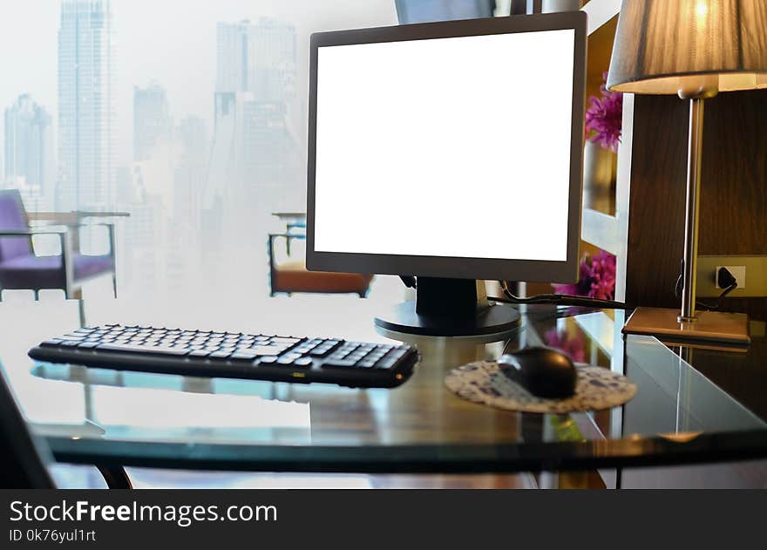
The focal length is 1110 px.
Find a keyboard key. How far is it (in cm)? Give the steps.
Pixel: (143, 349)
Edge pixels: (96, 346), (188, 352)
Apparent size = sqrt((188 - 96)**2 + (352 - 346)**2) = 92 px
True size ~ 10.5 cm
Distance = focal length * true size / apparent size = 1110 * 10.5 / 92 = 126.7 cm
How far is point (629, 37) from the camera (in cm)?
141.6
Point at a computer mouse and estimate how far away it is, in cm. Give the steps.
Pixel: (540, 371)
Edge pixels: (498, 358), (575, 382)
Apparent size = sqrt((575 - 498)**2 + (382 - 358)**2) = 81 px
True size ~ 8.3 cm
Distance = focal length * true size / apparent size = 1110 * 8.3 / 81 = 113.7 cm
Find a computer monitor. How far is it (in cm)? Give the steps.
Pixel: (448, 161)
Edge pixels: (409, 331), (479, 20)
Apparent size = sqrt((479 - 409)**2 + (331 - 20)**2) = 319 px
True size ~ 42.6 cm
Distance = focal length * true size / apparent size = 1110 * 42.6 / 319 = 148.2 cm
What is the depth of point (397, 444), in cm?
103.9
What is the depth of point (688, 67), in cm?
135.4
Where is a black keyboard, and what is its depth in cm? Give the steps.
Pixel: (233, 356)
Edge pixels: (34, 348), (413, 363)
Apparent size = sqrt((413 - 34)**2 + (363 - 348)**2) = 379 px
True size ~ 42.7 cm
Distance = focal length * true size / apparent size = 1110 * 42.7 / 379 = 125.1 cm
